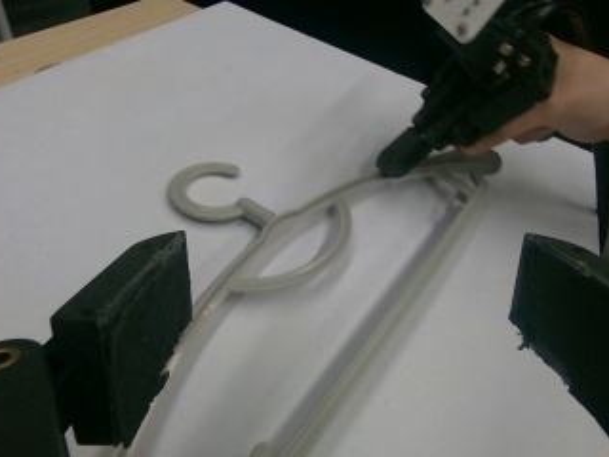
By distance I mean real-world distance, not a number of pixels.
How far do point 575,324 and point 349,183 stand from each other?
0.890ft

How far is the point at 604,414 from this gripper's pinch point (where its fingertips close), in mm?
64

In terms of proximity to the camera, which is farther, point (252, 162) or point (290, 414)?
point (252, 162)

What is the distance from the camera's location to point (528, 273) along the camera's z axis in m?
0.090

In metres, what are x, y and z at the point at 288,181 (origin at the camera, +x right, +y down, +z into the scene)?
(-0.013, -0.038, 0.335)

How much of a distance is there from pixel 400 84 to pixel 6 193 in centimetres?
40.4

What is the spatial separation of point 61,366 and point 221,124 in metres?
0.327

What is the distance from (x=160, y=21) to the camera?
1.699 feet

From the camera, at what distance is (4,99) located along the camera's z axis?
1.109 feet

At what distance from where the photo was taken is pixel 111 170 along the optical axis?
30.7 cm

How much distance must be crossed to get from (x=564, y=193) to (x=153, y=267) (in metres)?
0.432

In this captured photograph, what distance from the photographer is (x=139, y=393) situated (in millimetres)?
74

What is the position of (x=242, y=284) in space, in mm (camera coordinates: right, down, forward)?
(-38, 35, 259)

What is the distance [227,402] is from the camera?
210 millimetres

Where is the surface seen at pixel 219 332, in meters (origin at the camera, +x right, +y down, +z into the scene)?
(-0.048, 0.059, 0.236)

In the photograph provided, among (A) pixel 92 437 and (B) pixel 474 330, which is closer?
(A) pixel 92 437

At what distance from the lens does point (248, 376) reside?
222mm

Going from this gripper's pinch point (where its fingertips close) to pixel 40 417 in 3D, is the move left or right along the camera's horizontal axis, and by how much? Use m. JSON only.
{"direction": "left", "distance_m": 0.045}

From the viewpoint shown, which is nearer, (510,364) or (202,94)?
(510,364)

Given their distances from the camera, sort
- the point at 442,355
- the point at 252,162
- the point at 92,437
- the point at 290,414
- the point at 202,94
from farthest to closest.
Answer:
the point at 202,94 > the point at 252,162 > the point at 442,355 > the point at 290,414 > the point at 92,437

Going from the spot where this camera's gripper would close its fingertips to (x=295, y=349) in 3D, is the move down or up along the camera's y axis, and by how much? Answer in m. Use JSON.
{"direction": "down", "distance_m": 0.062}

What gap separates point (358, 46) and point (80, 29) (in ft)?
1.237

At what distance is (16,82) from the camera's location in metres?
0.356

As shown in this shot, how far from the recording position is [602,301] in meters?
0.072

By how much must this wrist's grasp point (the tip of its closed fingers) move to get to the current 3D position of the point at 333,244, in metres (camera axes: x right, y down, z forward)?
(0.008, 0.004, 0.180)

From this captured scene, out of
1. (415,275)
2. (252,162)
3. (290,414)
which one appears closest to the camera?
(290,414)

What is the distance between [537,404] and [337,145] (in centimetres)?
25.4
